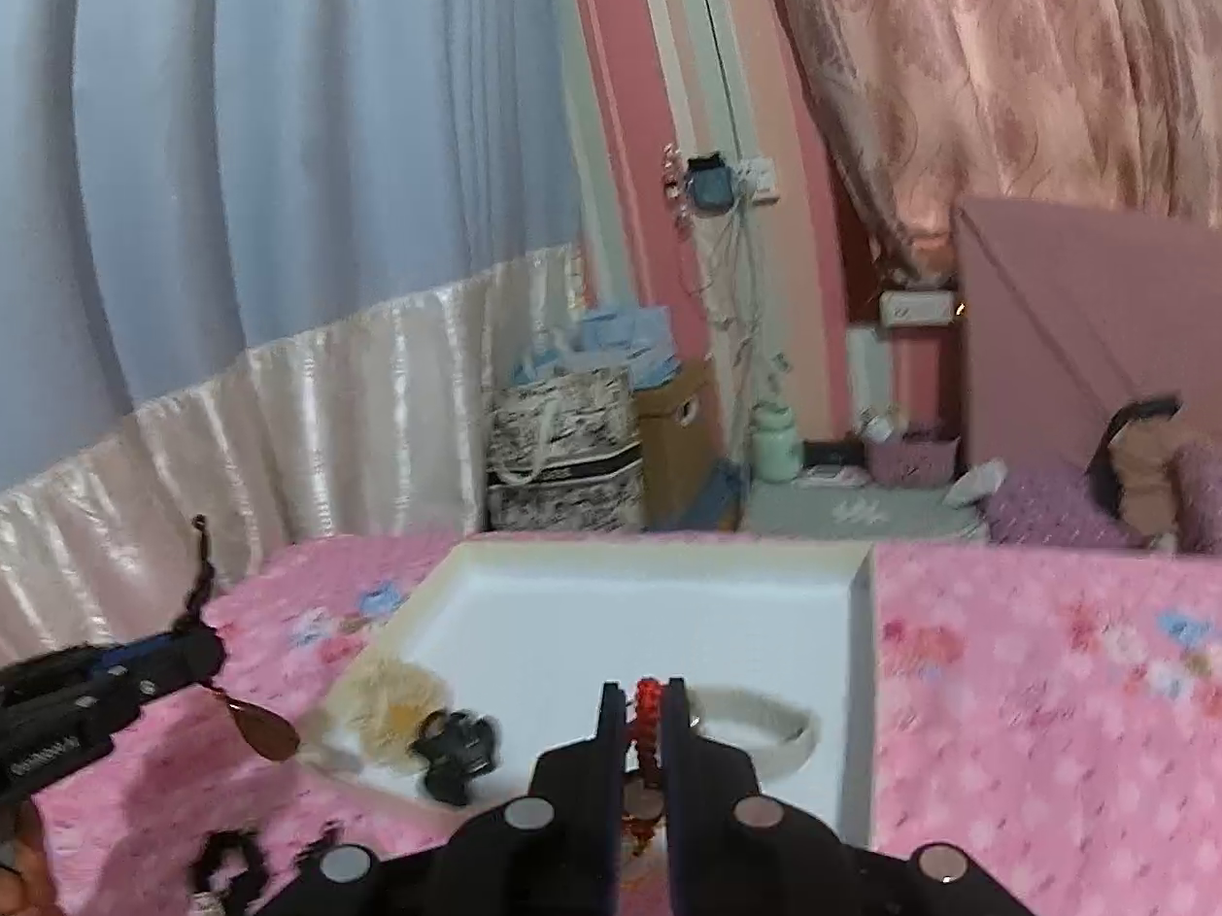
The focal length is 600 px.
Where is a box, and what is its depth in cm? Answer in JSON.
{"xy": [672, 423], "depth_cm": 112.0}
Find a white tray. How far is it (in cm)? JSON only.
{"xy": [526, 629], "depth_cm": 43.1}
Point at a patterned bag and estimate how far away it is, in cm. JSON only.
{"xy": [564, 454], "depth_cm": 95.6}
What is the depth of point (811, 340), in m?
1.161
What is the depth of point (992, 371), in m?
0.938
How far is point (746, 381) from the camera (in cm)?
125.4
